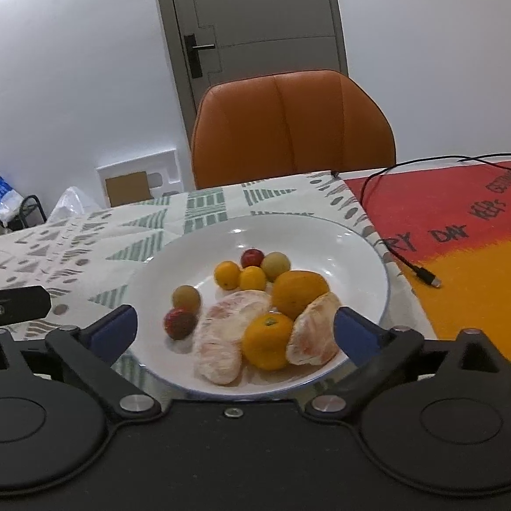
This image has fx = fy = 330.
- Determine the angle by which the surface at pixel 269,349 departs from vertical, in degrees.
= 40
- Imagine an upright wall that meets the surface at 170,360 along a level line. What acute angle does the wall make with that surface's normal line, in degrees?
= 44
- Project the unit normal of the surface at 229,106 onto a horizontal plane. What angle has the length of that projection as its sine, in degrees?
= 57
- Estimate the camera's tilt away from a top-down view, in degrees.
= 56
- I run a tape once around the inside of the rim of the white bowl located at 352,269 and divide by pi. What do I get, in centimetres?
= 19.1
